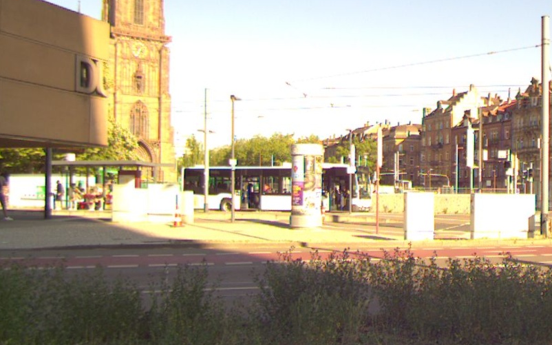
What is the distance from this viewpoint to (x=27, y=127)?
2529 centimetres

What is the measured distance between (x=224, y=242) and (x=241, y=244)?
75 centimetres

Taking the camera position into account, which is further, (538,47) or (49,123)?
(49,123)

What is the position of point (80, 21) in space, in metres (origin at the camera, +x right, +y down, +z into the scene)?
(-7.06, -5.42, 27.56)

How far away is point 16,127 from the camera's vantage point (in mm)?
24951

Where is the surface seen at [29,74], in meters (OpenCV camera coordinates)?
(-8.12, -3.20, 25.48)

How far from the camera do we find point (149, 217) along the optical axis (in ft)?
89.4

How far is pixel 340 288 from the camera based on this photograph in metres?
6.84

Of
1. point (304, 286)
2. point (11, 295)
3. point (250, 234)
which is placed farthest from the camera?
point (250, 234)

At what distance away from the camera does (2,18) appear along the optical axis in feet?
80.2

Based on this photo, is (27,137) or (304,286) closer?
(304,286)

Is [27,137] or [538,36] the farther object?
[27,137]

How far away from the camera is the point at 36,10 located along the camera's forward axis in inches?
1013

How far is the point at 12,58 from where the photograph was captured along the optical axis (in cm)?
2486

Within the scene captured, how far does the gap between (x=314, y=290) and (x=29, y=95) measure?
20.7 m

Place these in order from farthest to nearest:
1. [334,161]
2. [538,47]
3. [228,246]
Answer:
[334,161], [538,47], [228,246]

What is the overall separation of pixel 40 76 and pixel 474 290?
22.4 m

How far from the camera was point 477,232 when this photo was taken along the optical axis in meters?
19.1

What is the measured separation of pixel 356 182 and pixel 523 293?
34.1 m

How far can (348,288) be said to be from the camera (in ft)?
22.5

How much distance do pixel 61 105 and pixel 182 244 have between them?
11281 mm

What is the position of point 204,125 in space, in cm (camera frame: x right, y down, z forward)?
(-390, -265, 4153)

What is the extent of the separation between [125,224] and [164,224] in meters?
1.57
